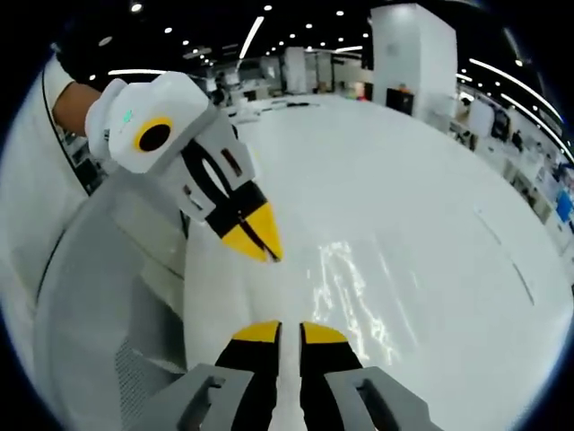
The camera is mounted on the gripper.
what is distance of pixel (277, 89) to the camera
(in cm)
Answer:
388
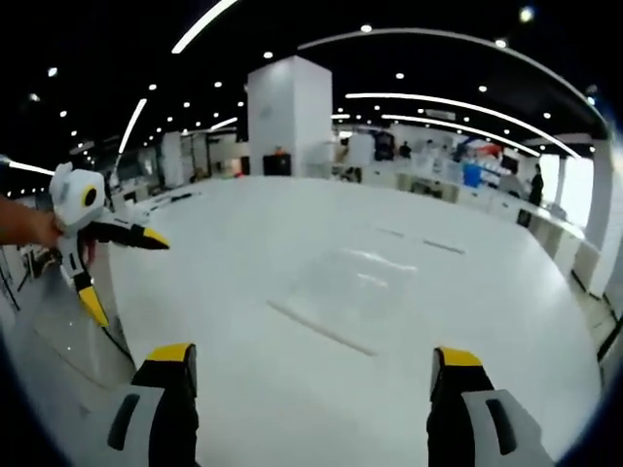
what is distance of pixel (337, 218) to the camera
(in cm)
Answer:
60
